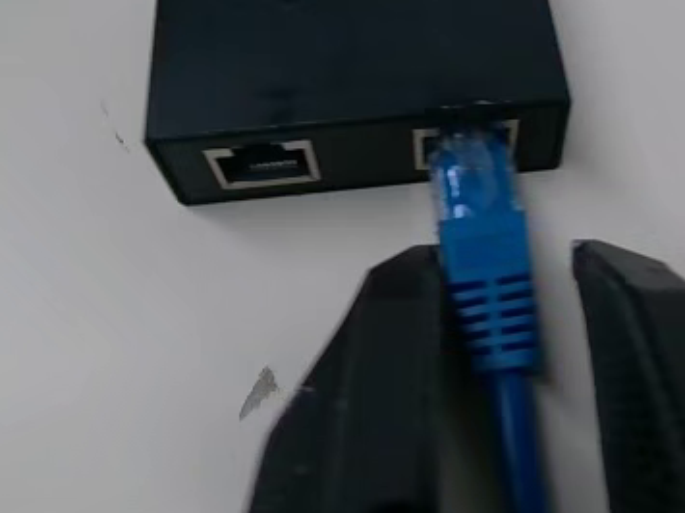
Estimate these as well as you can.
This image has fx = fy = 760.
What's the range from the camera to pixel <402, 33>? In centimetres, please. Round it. 10 centimetres.
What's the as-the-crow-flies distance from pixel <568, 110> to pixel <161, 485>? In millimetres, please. 72 millimetres.
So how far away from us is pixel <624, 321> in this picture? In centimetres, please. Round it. 7 centimetres.
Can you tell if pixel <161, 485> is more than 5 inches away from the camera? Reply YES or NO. NO.
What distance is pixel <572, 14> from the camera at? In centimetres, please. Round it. 12 centimetres.
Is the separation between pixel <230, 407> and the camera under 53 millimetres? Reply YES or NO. NO.
